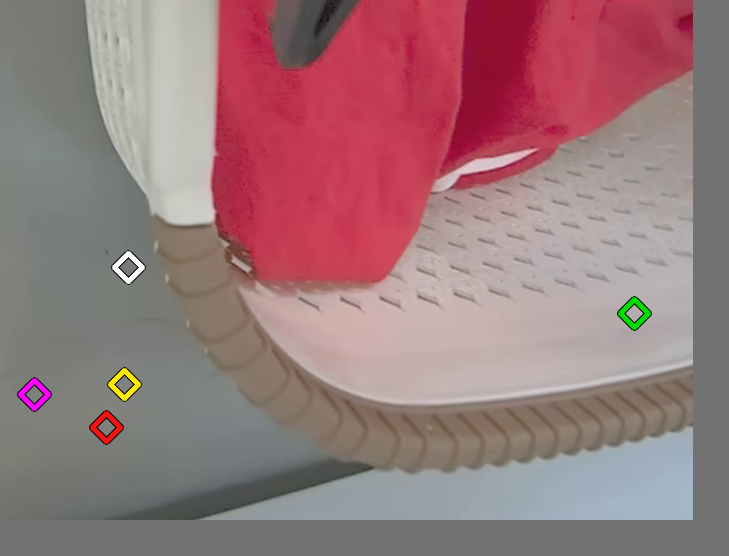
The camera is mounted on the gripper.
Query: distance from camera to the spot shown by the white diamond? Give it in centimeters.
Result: 29.0 cm
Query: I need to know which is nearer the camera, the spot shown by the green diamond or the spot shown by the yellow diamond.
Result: the spot shown by the green diamond
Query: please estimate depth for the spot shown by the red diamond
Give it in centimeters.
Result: 31.0 cm
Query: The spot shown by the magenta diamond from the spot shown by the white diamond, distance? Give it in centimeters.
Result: 6.7 cm
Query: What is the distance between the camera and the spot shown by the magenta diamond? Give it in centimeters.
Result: 28.6 cm
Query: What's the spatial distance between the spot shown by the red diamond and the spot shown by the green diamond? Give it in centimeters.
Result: 20.9 cm
